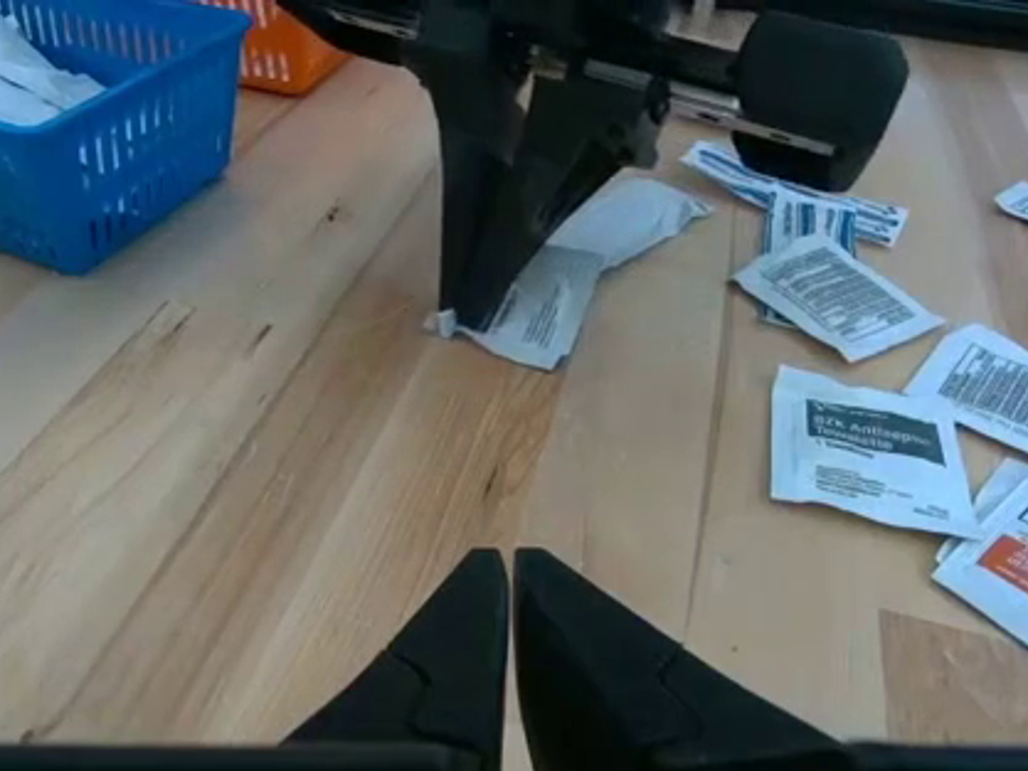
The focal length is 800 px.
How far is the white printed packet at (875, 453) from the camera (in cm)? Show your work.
Physical size ≈ 5.3 cm
Endpoints: (773, 431), (966, 474)
Size in pixels = √((966 - 773)² + (474 - 431)²) = 198 px
Depth = focal length · physical size / size in pixels = 800 · 5.3 / 198 = 21.4 cm
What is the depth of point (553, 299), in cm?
27.5
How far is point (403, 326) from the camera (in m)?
0.26
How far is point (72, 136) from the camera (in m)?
0.24
